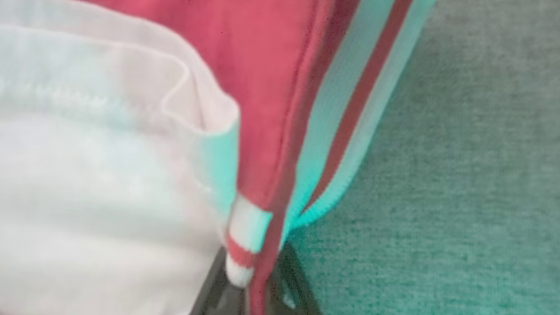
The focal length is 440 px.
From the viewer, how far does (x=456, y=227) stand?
9.2cm

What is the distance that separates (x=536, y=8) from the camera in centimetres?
9.9

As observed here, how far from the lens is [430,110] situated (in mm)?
96

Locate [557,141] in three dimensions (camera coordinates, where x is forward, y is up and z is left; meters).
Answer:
(0.091, 0.003, -0.055)

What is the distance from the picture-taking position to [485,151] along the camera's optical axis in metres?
0.093

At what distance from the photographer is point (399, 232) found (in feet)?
0.307

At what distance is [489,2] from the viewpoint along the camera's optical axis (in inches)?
3.98

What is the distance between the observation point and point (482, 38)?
0.099 meters

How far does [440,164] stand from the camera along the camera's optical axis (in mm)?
94

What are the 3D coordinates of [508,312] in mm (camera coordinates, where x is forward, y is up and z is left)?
(86, -31, -46)

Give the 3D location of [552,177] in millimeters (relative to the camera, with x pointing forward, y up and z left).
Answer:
(90, -4, -54)

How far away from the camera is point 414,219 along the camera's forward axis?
9.4 centimetres
